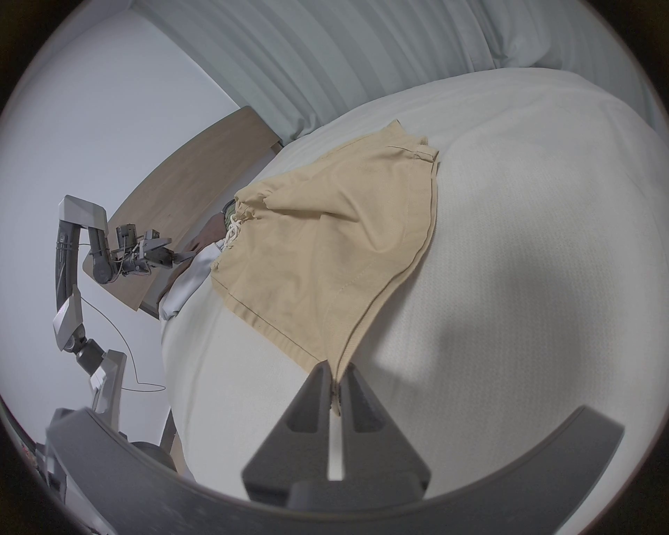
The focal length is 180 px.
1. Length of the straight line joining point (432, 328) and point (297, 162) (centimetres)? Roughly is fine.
65 cm
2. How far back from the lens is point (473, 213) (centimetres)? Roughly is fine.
11 cm
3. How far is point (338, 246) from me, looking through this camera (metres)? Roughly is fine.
0.15 m
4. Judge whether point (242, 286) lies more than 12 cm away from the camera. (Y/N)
Y
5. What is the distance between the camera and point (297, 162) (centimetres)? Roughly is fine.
57 cm
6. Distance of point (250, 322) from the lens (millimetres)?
179 mm
